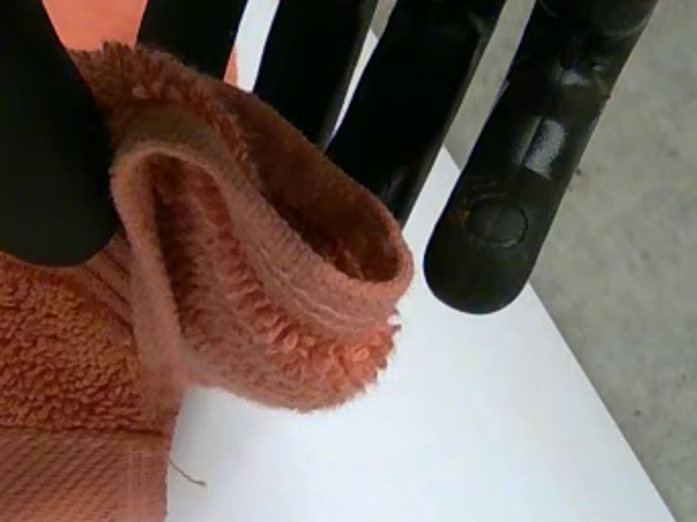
**Question:** depth of the surface at [479, 445]
A: 68.0cm
B: 29.7cm
C: 44.9cm
**Answer:** C

**Question:** Which one is farther, camera-wise: the surface at [543, 490] or the surface at [406, 453]?
A: the surface at [406, 453]
B: the surface at [543, 490]
**Answer:** B

**Question:** Work out how far the surface at [547, 400] is from the camera's viewpoint.
A: 29.4cm
B: 57.2cm
**Answer:** B

**Question:** Depth reading at the surface at [657, 221]?
A: 64.5cm
B: 113.2cm
**Answer:** A

**Question:** Give me the direct distance from the surface at [479, 445] to the surface at [671, 217].
A: 28.7cm
B: 44.0cm
**Answer:** A

**Question:** I'd like to know the distance between the surface at [657, 221] and the surface at [543, 490].
A: 95.9cm
B: 61.9cm
C: 40.0cm
D: 25.8cm
**Answer:** D

